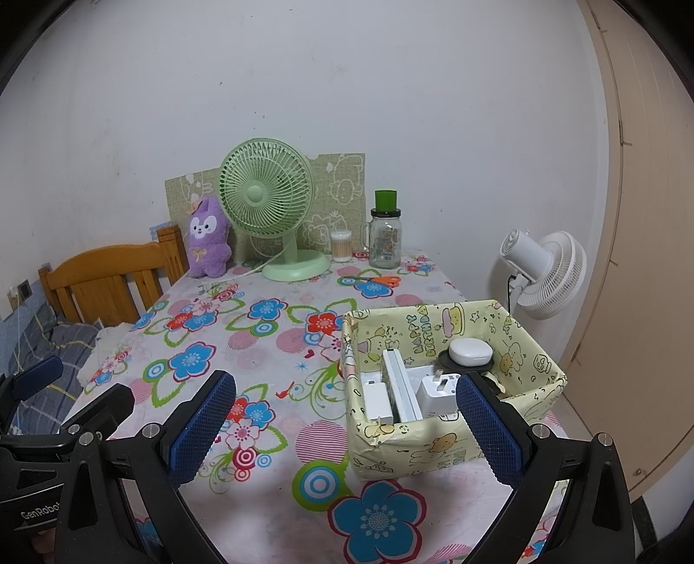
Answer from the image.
The direct distance between the white fan at (542, 273) and the yellow cartoon-print box at (438, 438) works out to 27.6 inches.
Between the white charger plug at (438, 388) and the white fan at (542, 273), the one closer to the camera is the white charger plug.
The photo places the yellow cartoon-print box at (438, 438) at a depth of 6.1 inches.
Relative to the camera, the surface at (284, 270) sits at a depth of 24.2 inches.
